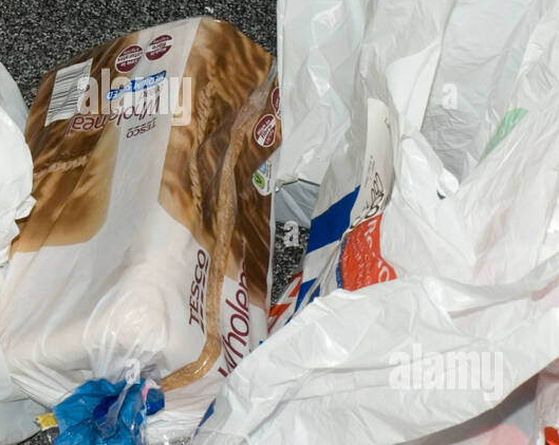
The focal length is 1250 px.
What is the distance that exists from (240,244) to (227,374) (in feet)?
0.38

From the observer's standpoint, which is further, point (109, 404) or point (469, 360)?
point (109, 404)

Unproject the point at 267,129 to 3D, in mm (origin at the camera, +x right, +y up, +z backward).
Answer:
(-10, 81, -1094)

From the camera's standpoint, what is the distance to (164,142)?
1004 mm

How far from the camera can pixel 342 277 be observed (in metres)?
0.93

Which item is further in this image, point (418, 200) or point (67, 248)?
point (67, 248)

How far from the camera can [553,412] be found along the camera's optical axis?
93 cm

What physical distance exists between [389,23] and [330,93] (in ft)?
0.48

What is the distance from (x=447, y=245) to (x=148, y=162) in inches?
10.9

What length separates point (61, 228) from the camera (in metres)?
1.00

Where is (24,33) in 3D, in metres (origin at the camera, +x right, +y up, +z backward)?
(-0.26, 0.19, -1.25)

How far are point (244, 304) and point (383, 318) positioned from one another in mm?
222

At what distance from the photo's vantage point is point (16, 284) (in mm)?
984

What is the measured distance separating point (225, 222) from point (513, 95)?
0.28 metres

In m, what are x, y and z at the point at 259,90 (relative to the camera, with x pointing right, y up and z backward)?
(-0.02, 0.12, -1.11)

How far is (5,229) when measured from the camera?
0.96m

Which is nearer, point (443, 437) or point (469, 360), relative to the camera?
point (469, 360)

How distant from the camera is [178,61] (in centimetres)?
106

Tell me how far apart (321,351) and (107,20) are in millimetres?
544

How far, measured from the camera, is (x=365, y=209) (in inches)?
37.8

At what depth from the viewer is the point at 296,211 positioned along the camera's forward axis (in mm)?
1156
